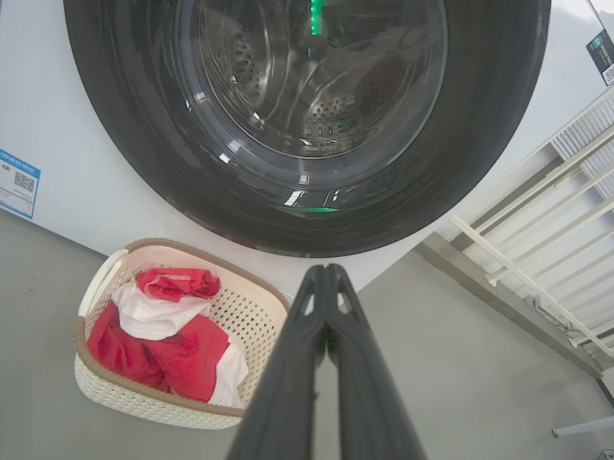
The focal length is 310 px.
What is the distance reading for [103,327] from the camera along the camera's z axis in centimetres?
43.5

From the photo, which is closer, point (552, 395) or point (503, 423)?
point (503, 423)

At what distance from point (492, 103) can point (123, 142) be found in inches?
17.46

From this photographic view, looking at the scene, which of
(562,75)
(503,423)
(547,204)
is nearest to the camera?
(562,75)

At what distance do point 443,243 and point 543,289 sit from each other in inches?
28.18

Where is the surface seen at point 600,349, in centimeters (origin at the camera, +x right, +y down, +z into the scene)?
(196.7, 80.3, 185.7)

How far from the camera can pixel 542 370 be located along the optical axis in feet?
5.057

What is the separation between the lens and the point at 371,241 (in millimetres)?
452

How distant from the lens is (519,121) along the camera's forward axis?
0.339 meters

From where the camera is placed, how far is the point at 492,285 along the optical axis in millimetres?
1629

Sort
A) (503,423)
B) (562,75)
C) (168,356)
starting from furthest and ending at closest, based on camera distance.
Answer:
1. (503,423)
2. (168,356)
3. (562,75)

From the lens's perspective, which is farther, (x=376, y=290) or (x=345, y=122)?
(x=376, y=290)

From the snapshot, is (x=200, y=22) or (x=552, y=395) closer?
(x=200, y=22)

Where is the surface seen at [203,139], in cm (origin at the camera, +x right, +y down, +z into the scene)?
(-13.8, -12.2, 43.0)

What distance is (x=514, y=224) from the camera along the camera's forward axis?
150.1cm

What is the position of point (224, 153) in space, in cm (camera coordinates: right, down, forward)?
(-11.5, -10.7, 44.5)

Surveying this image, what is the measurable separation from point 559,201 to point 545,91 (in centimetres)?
140.4

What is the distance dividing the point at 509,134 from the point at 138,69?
17.11 inches

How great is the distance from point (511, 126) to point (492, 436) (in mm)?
1115

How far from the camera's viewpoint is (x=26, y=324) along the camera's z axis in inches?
16.14

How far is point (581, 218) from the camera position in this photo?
1.412 metres

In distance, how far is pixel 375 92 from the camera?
408 millimetres

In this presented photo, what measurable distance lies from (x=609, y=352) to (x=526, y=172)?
63.05 inches
